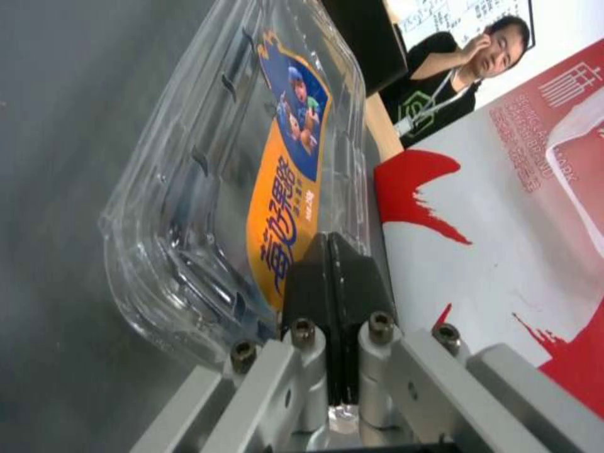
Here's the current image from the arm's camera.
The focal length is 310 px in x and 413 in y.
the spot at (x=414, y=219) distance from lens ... 33.1 cm
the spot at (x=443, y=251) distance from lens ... 29.5 cm
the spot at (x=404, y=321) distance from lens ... 30.6 cm
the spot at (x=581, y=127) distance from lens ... 25.1 cm
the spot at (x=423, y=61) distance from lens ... 164.8 cm
